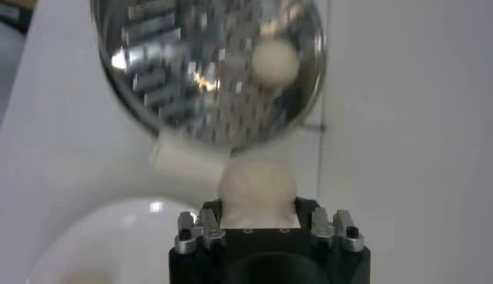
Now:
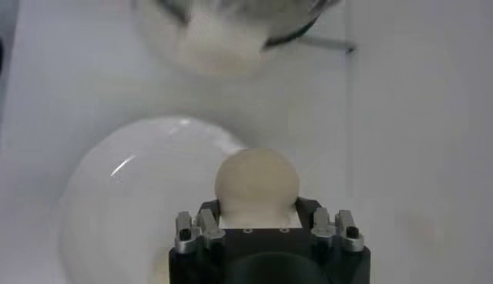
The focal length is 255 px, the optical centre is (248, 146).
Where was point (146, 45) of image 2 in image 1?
[128, 126]
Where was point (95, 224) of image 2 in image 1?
out of view
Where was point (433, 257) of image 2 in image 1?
out of view
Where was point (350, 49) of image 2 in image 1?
[323, 128]
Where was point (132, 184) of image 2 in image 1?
[100, 262]
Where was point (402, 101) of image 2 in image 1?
[361, 190]
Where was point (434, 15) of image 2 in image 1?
[391, 118]
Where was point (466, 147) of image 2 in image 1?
[408, 250]
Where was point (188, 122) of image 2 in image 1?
[160, 203]
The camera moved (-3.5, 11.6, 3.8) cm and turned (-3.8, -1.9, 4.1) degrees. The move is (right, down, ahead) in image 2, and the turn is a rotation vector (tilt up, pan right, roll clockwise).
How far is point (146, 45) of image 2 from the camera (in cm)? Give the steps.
Same point in image 1: (128, 126)
Lens distortion: small
Without the rotation = (128, 126) rotated by (3.8, 1.9, -4.1) degrees = (136, 118)
Parallax in y = 118 - 45 = 73 px
Pixels from centre = 118 - 146 = -28 px
Depth = (focal length · move down - pixels from centre · move ahead) / parallax = (255 · 11.6 - (-28) · 3.8) / 73 = (2958 - (-106.4)) / 73 = 3064.4 / 73 = 42.0 cm
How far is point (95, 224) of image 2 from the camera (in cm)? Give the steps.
Same point in image 1: out of view, so can't triangulate
Estimated depth ≈ 36.1 cm
